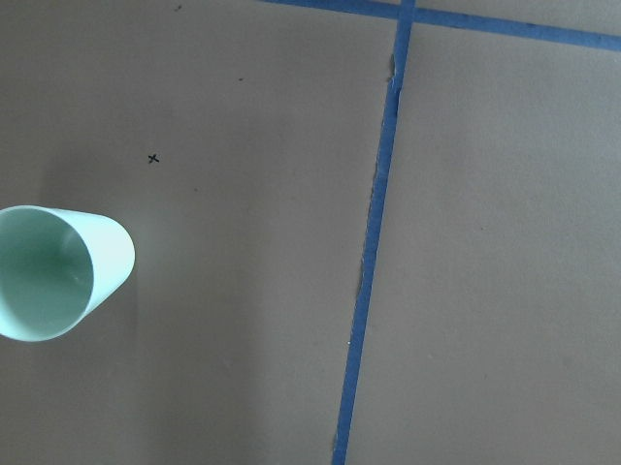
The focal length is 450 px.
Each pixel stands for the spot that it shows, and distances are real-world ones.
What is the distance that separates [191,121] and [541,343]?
0.304 metres

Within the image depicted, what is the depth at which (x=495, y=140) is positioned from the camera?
0.321 metres

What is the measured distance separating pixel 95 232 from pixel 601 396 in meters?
0.377

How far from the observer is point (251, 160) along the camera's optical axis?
32.2 centimetres

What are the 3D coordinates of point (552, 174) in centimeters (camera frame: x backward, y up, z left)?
(-32.3, 4.1, -17.4)

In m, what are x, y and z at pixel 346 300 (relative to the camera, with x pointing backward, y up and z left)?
(-0.331, -0.052, -0.026)

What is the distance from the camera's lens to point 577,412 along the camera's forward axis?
339 mm

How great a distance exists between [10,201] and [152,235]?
0.346 ft

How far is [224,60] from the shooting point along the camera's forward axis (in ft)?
1.034

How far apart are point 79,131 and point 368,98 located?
207 millimetres

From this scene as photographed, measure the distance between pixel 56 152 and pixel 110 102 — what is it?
0.053 meters

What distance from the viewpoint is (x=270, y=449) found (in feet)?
1.120

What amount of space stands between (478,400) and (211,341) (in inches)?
8.11

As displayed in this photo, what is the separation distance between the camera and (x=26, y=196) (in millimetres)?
323

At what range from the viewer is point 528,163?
322 millimetres

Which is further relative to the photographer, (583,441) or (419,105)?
(583,441)

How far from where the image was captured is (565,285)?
331 millimetres

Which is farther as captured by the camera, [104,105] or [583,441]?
[583,441]

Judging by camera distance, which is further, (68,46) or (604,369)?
(604,369)

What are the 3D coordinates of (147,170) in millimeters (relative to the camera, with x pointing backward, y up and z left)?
(-322, 43, 118)

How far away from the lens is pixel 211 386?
0.337m
